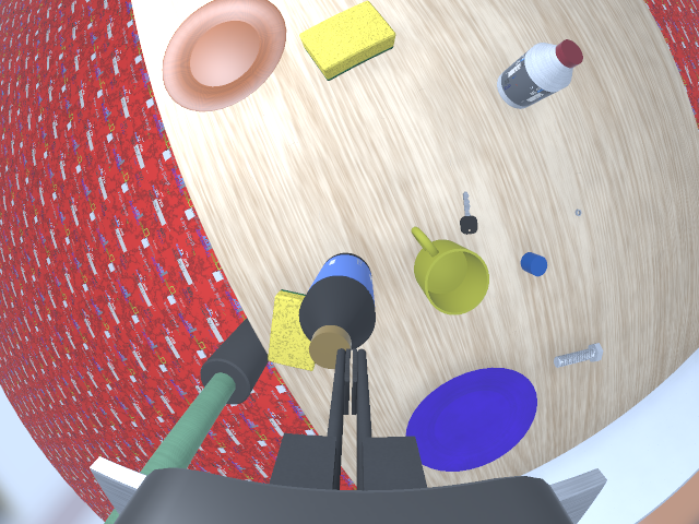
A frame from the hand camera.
* **the bottle @ (538, 73) distance from fingertips (inches):** 13.9
* **the key distance from fingertips (inches):** 12.4
* **the cylinder distance from fingertips (inches):** 13.6
